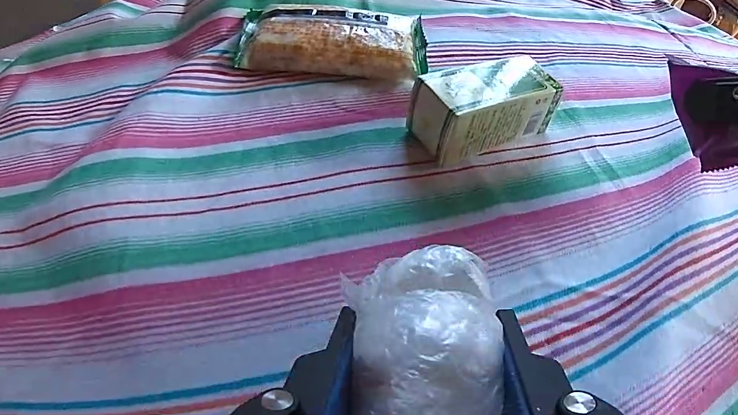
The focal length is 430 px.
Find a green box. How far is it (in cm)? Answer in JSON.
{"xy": [485, 117], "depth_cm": 17.7}
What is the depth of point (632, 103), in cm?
25.8
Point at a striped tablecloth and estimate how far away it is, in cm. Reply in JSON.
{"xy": [117, 222], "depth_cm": 13.6}
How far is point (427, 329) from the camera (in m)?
0.098
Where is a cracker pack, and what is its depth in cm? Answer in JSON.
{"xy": [332, 44], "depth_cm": 21.1}
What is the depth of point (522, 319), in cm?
14.0
